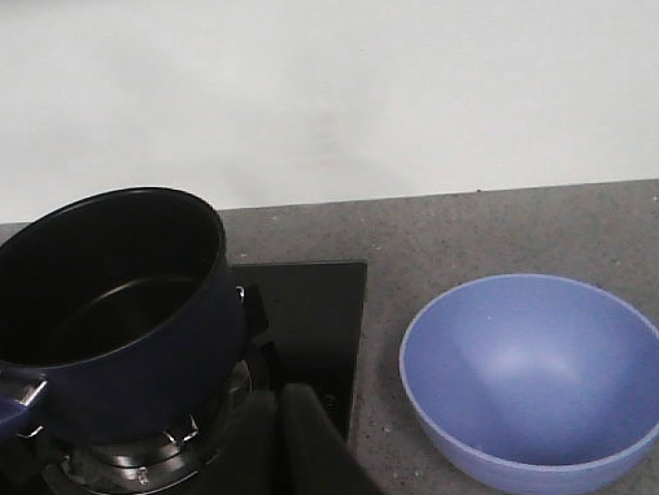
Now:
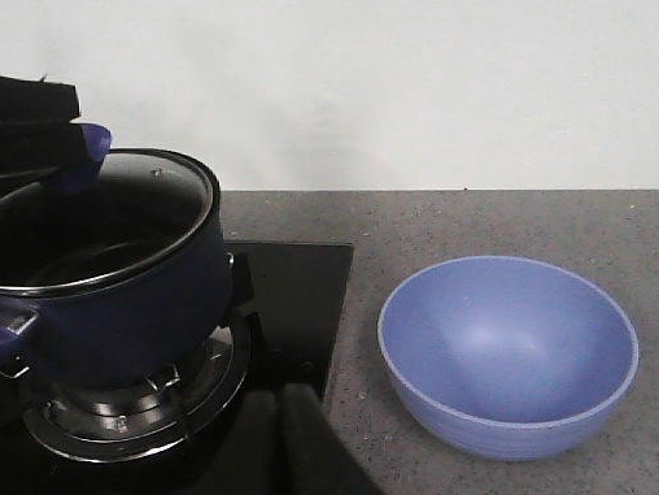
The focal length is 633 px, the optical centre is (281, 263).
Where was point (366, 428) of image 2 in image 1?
[394, 463]
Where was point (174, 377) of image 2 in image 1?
[192, 429]
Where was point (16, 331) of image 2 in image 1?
[24, 403]
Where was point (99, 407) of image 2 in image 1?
[118, 459]
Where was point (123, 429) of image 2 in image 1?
[145, 481]
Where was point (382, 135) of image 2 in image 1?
[388, 143]
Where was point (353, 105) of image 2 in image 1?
[356, 115]
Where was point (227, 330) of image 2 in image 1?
[243, 363]
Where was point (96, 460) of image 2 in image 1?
out of view
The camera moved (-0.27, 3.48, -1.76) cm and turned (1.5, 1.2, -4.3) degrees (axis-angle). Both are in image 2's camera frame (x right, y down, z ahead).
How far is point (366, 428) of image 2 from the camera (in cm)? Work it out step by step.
Match in image 1: (394, 463)
Lens distortion: small
Without the rotation = (394, 463) rotated by (-1.5, -1.2, 4.3) degrees = (365, 488)
Parallax in y = 488 - 428 = 60 px
Pixels from centre = 488 - 263 = 225 px
Depth = (focal length · move down - pixels from centre · move ahead) / parallax = (633 · 3.48 - 225 · (-1.76)) / 60 = (2202.84 - (-396)) / 60 = 2598.84 / 60 = 43.3 cm
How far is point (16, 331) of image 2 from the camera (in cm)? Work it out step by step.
Match in image 1: (24, 403)
Lens distortion: small
Without the rotation = (24, 403) rotated by (-1.5, -1.2, 4.3) degrees = (-4, 401)
Parallax in y = 401 - 331 = 70 px
Pixels from centre = 401 - 263 = 138 px
Depth = (focal length · move down - pixels from centre · move ahead) / parallax = (633 · 3.48 - 138 · (-1.76)) / 70 = (2202.84 - (-242.88)) / 70 = 2445.72 / 70 = 34.9 cm
